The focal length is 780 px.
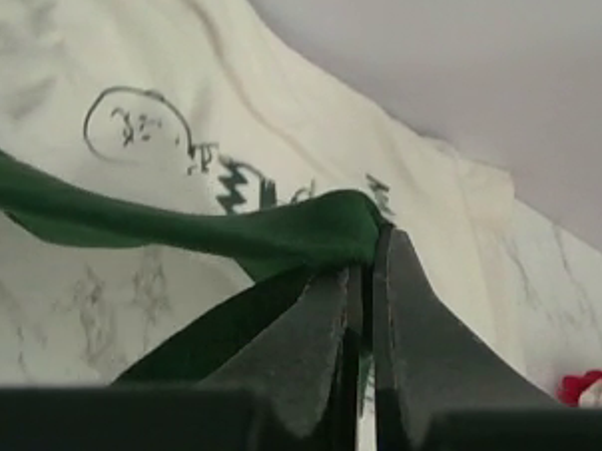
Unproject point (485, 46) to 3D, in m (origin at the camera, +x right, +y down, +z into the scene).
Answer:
(0.155, -0.149, 0.634)

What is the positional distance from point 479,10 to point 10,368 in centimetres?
41.7

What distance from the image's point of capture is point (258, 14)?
63.0 cm

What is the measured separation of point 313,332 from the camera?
0.315 ft

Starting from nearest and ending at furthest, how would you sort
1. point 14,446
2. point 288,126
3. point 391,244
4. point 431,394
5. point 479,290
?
point 14,446
point 431,394
point 391,244
point 288,126
point 479,290

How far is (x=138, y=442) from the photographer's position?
0.112 ft

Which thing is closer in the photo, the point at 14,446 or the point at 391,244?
the point at 14,446

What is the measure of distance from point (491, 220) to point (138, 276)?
40.8cm

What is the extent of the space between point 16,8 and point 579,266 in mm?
638

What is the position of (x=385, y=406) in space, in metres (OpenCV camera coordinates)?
(0.008, 0.017, 0.074)

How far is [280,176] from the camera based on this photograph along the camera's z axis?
0.603 metres

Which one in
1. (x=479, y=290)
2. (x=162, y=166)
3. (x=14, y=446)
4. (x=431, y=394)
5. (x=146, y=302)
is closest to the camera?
(x=14, y=446)

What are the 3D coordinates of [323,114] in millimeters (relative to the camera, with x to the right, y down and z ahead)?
(20, -95, 663)

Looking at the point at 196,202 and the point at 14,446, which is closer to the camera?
the point at 14,446

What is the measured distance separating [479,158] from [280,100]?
24.3 cm

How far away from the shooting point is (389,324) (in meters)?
0.098

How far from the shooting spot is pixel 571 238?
2.871 ft

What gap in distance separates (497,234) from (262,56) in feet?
1.002

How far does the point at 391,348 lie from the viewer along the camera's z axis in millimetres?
91

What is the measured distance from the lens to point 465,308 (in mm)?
698

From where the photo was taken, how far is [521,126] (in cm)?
72.0
